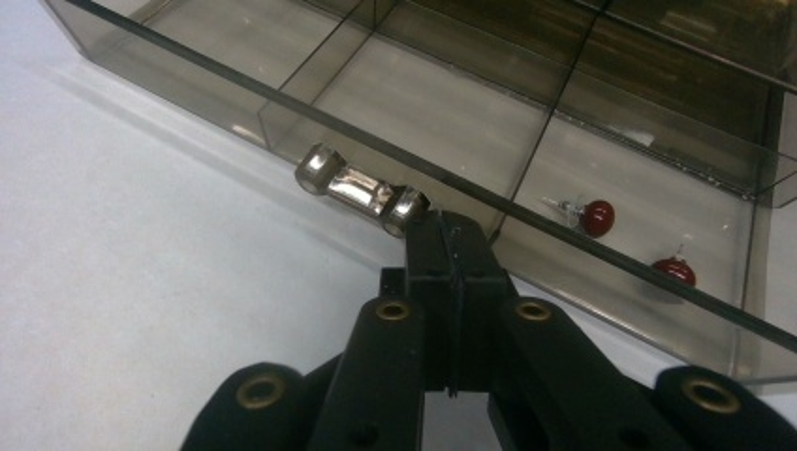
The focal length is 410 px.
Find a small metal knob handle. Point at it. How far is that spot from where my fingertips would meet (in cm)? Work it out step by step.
Where the fingertips would meet: pixel (430, 249), depth: about 11.2 cm
Small metal knob handle: pixel (391, 203), depth: about 9.3 cm
Ahead = object depth - fingertip depth = 9.3 - 11.2 = -1.9 cm
Right of the fingertips: about -1.0 cm
Down from the fingertips: about -1.1 cm
Distance = sqrt(ahead^2 + right^2 + down^2) = sqrt((-1.9)^2 + (-1.0)^2 + (-1.1)^2) = 2.4 cm
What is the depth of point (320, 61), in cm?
14.2
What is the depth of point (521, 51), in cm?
15.7
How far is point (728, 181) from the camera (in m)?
0.138
